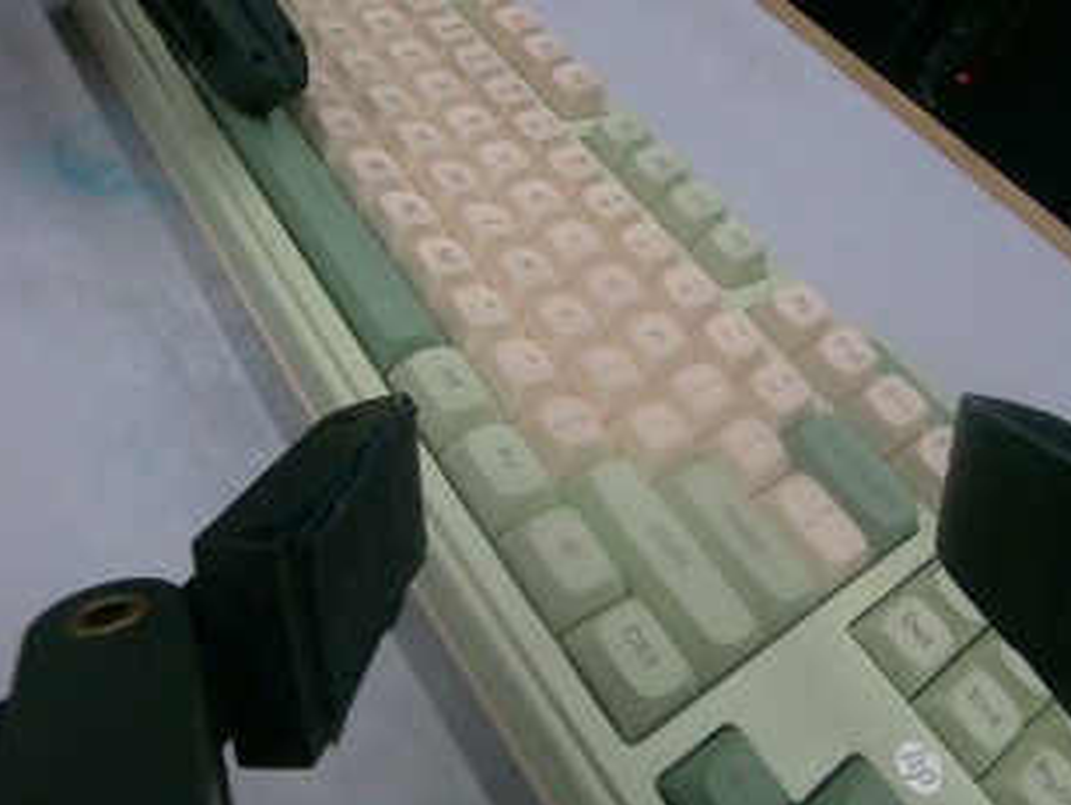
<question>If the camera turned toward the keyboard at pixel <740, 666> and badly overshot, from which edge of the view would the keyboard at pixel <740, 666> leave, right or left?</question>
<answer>left</answer>
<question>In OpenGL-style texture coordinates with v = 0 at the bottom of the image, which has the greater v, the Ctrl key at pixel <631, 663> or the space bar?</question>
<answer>the space bar</answer>
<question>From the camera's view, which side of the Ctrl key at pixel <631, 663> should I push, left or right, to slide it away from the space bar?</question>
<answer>left</answer>
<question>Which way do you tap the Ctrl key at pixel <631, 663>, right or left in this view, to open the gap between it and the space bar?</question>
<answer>right</answer>
